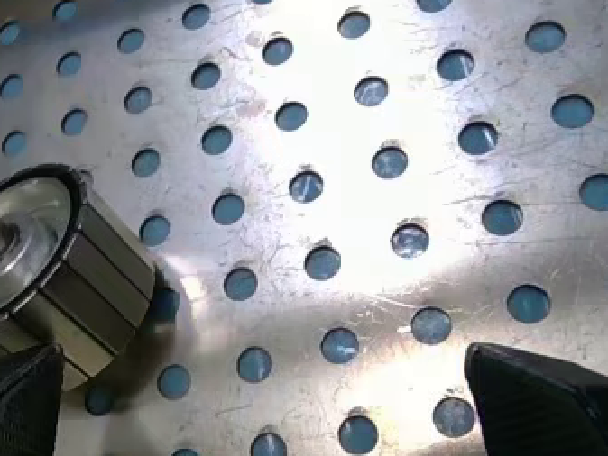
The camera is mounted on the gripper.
Say the depth of point <453, 280>.
Options: 2.0 cm | 6.8 cm | 3.7 cm | 12.4 cm

12.4 cm

How far off is point <455, 119> from point <388, 363>?
Options: 2.9 cm | 4.7 cm

4.7 cm

quick q: point <455, 119> under 6.6 cm from the cam?
Options: No | Yes

No

Point <437, 271> — depth?
Options: 7.4 cm | 2.6 cm | 4.4 cm | 12.5 cm

12.5 cm

How far is point <489, 280> from where the picture was taken?
Options: 12.3 cm | 22.1 cm

12.3 cm

I'd like the distance from the camera to point <388, 363>.
Options: 3.5 cm | 12.0 cm | 6.5 cm

12.0 cm

